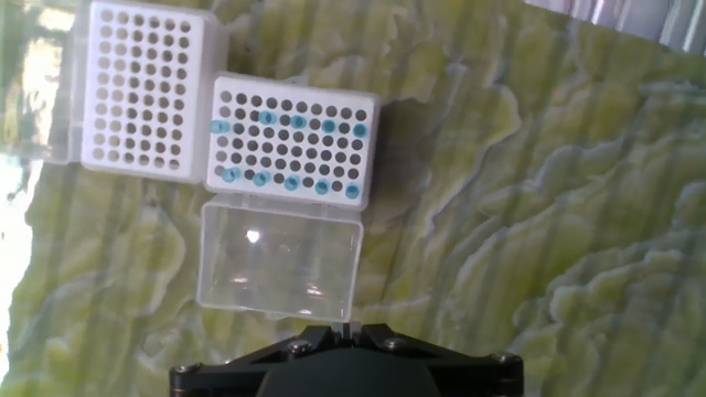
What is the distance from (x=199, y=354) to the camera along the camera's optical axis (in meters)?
0.42

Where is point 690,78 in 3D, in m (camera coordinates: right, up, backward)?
(0.267, 0.093, -0.400)

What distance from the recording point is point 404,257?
0.41m

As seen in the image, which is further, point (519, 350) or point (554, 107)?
point (519, 350)

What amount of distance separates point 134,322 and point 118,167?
0.15 meters

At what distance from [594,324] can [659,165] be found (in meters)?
0.14

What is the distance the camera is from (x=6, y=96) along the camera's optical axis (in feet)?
1.27

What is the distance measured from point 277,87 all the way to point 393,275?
0.597 ft

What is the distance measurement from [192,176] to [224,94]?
0.06m

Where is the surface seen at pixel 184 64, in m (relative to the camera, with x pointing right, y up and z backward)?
(-0.115, 0.087, -0.335)

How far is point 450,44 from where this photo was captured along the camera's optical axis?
39.2 centimetres

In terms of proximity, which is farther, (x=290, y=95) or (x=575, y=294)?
(x=575, y=294)

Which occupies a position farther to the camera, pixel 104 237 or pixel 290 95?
pixel 104 237

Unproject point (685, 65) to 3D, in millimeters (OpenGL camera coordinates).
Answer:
(262, 103, -398)

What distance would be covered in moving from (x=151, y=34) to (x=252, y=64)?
79mm

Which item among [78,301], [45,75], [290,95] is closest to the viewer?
[290,95]

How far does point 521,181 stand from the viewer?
408 mm

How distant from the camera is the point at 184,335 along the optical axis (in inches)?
16.62

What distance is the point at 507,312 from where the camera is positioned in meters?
0.42

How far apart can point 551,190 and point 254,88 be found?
0.818 ft

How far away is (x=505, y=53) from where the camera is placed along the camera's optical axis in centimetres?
39.4

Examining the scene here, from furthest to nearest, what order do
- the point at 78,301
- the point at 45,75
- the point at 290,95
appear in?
the point at 78,301 > the point at 45,75 > the point at 290,95

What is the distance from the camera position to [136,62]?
337mm
